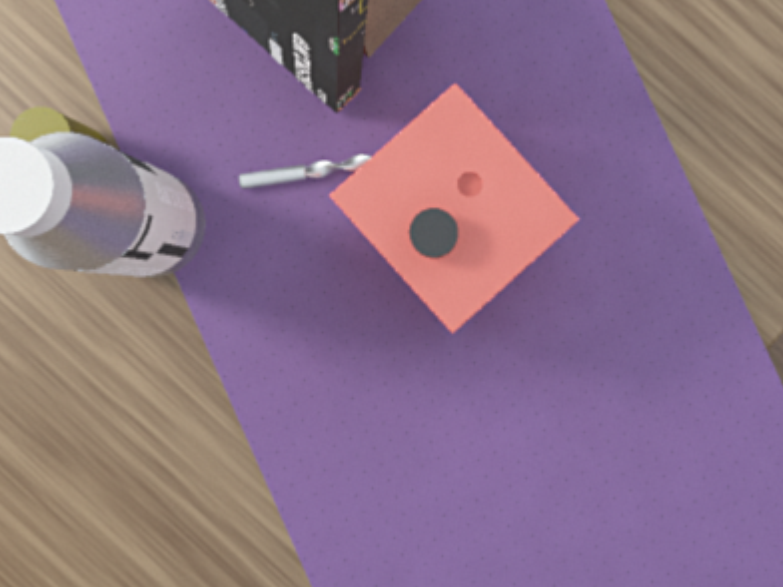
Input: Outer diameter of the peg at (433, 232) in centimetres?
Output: 2 centimetres
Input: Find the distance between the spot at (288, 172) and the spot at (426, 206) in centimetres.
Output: 9 centimetres
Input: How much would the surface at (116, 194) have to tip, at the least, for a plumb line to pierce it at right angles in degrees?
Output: 65 deg
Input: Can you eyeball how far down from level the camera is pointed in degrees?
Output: 86 deg
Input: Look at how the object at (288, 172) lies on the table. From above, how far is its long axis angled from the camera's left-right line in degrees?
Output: 9 deg
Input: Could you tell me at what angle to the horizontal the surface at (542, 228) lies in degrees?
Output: 0 deg
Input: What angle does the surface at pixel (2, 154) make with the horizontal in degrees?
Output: 0 deg
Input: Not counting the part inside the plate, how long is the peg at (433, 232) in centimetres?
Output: 1 centimetre
